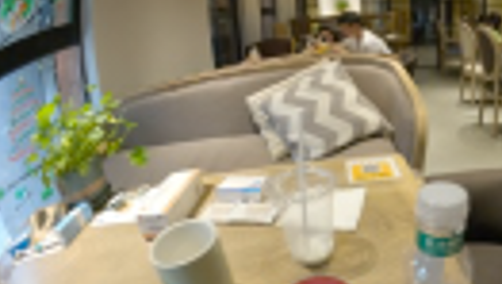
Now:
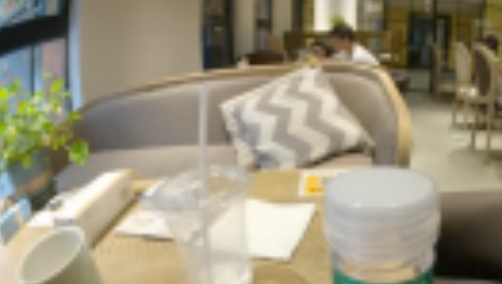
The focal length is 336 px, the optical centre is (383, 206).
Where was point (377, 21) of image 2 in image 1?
[380, 1]
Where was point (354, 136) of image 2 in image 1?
[375, 122]
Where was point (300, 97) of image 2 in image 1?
[323, 89]
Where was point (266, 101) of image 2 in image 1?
[292, 94]
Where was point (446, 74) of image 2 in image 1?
[451, 51]
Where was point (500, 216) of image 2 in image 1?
out of view
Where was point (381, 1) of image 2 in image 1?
out of view
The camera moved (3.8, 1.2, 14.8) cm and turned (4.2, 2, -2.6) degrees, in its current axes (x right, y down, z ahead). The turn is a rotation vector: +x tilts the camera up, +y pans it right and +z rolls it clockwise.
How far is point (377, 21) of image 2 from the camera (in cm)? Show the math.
Same point in image 1: (380, 1)
Lens distortion: too large to triangulate
Depth ≈ 542.8 cm
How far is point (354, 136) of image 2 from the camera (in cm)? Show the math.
Same point in image 1: (375, 122)
Lens distortion: small
With the camera's turn undone = (375, 122) rotated by (-4.2, -2, 2.6) degrees = (367, 147)
Disparity in x = 367 - 354 = 13 px
Pixels from centre = 367 - 383 = -16 px
Depth = (focal length · move right - pixels from centre · move ahead) / disparity = (336 · 3.8 - (-16) · 14.8) / 13 = (1276.8 - (-236.8)) / 13 = 1513.6 / 13 = 116.4 cm
